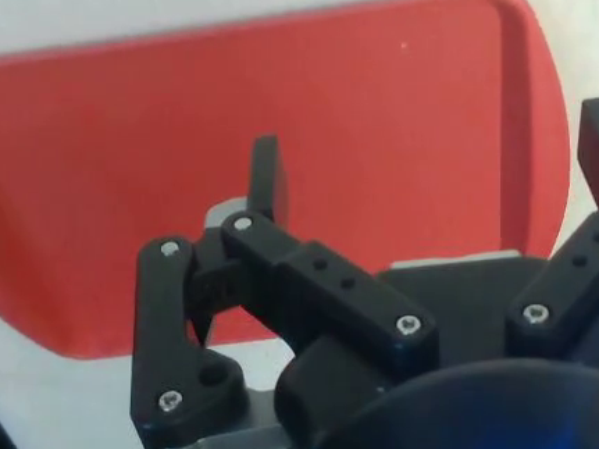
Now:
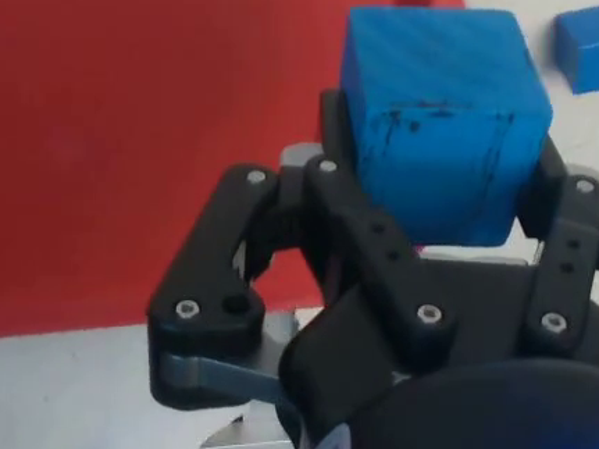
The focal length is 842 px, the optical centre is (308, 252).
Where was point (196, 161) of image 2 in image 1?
[353, 206]
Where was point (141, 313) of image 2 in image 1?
hidden
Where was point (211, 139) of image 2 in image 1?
[364, 189]
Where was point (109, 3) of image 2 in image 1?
[282, 100]
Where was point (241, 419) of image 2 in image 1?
hidden
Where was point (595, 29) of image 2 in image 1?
out of view
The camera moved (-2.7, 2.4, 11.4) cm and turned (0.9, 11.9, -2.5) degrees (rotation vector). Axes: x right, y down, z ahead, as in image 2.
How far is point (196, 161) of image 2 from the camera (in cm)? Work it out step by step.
In image 1: (353, 206)
Lens distortion: small
Without the rotation = (353, 206) rotated by (-0.9, -11.9, 2.5) degrees = (179, 217)
Parallax in y = 217 - 161 = 56 px
Pixels from centre = 217 - 252 = -35 px
Depth = (focal length * move down - pixels from centre * move ahead) / parallax = (842 * 2.4 - (-35) * 11.4) / 56 = (2020.8 - (-399)) / 56 = 2419.8 / 56 = 43.2 cm
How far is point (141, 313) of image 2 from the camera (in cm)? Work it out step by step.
In image 1: hidden, so can't triangulate
Depth by eye: about 50.2 cm
